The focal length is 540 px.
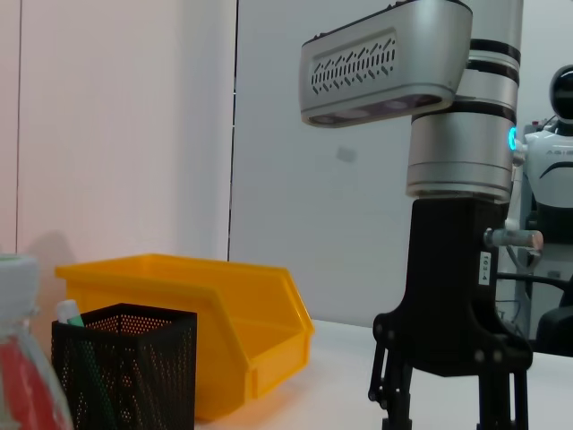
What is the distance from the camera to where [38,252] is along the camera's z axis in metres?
0.585

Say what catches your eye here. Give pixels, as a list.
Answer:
- black mesh pen holder (125, 367)

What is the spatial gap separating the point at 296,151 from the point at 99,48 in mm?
332

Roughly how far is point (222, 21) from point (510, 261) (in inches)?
72.42

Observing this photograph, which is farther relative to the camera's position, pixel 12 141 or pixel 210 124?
pixel 210 124

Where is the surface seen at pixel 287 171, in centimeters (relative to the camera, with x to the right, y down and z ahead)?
(1.2, -7.2, 86.2)

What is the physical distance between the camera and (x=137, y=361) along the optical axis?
336 mm

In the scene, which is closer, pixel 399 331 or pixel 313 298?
pixel 399 331

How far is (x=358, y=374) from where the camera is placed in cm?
60.0

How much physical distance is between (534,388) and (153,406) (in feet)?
1.388

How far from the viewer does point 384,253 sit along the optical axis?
81.4 cm

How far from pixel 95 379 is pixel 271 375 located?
167mm

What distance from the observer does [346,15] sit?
0.818 m

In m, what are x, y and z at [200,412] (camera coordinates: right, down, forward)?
(-0.068, 0.165, 0.462)

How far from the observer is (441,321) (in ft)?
0.883

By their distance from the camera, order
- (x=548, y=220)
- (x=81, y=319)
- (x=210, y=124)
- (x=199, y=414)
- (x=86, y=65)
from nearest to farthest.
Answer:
(x=81, y=319) < (x=199, y=414) < (x=86, y=65) < (x=210, y=124) < (x=548, y=220)

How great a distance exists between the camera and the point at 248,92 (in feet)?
2.885

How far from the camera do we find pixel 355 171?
2.701 ft
